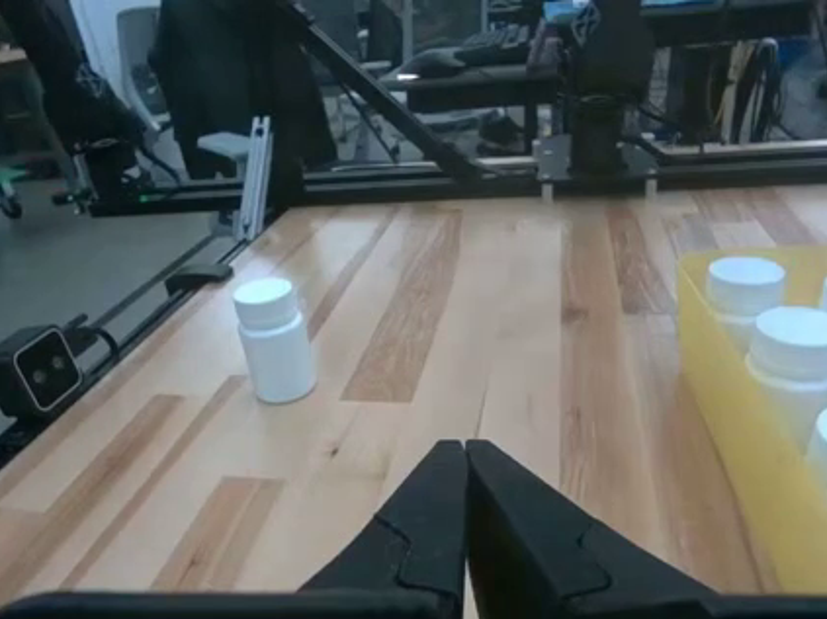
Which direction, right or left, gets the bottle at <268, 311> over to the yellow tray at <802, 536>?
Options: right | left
right
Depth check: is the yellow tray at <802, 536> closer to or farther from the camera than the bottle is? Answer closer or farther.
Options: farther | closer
closer
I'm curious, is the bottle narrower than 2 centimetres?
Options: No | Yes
No
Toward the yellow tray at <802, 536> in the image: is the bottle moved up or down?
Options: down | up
down
